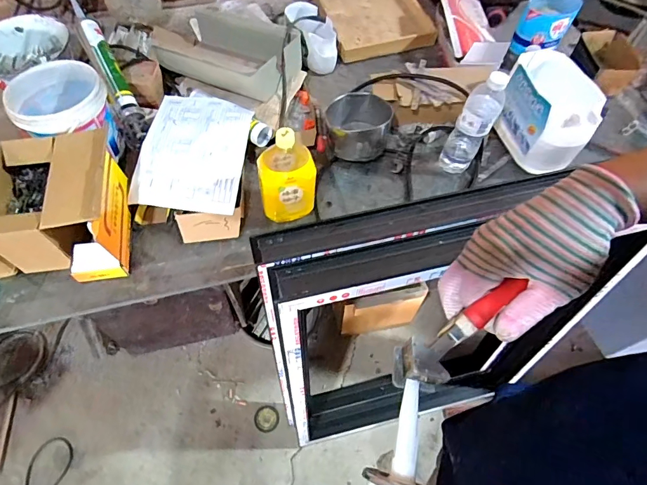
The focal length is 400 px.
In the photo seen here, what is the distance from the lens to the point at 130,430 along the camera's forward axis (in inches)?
51.26

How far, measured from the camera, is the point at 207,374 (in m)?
1.43

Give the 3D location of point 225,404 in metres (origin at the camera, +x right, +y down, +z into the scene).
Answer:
(-0.342, 0.559, 1.363)

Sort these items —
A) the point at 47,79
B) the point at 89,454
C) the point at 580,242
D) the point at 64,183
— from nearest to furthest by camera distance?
the point at 580,242 < the point at 64,183 < the point at 47,79 < the point at 89,454

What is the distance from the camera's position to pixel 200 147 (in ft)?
2.68

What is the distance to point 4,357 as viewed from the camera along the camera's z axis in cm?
140.3

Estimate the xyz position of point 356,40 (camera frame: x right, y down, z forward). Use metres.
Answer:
(0.086, -0.544, 1.090)

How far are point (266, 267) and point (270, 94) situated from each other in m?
0.48

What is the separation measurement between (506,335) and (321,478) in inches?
45.47

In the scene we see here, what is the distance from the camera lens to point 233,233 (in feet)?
2.52

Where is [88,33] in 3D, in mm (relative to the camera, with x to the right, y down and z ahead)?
(-518, -460, 846)

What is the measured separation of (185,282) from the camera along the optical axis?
0.72 m

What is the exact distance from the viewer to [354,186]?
861 millimetres

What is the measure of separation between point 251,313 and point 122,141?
855mm

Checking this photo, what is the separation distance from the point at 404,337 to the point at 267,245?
1006mm

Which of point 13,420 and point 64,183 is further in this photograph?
point 13,420

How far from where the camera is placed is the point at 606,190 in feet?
1.04

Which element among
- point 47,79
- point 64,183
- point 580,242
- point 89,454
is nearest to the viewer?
point 580,242

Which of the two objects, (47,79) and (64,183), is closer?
(64,183)

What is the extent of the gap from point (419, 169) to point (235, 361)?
1.02 metres

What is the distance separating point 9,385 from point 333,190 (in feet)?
4.47

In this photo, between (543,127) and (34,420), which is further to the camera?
(34,420)

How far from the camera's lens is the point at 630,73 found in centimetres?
95.9
